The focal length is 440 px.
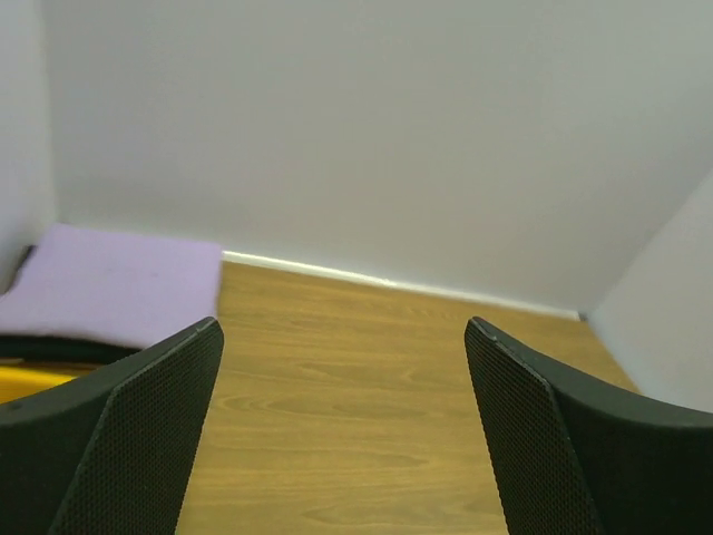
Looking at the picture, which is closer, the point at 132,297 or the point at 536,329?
the point at 132,297

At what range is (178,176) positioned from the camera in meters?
0.731

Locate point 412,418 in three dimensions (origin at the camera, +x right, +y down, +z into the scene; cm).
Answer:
(8.0, 21.9, 65.6)

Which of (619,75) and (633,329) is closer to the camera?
(619,75)

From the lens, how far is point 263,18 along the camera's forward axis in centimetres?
60.7

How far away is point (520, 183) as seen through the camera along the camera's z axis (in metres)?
0.838

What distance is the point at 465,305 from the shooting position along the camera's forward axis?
3.123ft

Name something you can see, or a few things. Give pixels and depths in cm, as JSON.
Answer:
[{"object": "lavender t-shirt", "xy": [110, 284], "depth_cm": 58.1}]

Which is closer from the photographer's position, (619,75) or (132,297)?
(132,297)

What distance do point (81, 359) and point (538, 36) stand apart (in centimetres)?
79.1

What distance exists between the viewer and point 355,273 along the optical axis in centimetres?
91.4

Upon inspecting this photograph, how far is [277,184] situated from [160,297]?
284 mm

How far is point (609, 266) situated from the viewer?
1021 mm

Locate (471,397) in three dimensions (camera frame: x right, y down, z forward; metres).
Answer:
(0.189, 0.209, 0.732)

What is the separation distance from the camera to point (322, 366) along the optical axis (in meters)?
0.681

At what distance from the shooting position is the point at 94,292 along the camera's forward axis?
56.3 centimetres

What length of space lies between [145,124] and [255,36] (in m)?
0.219

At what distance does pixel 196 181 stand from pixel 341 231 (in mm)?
276
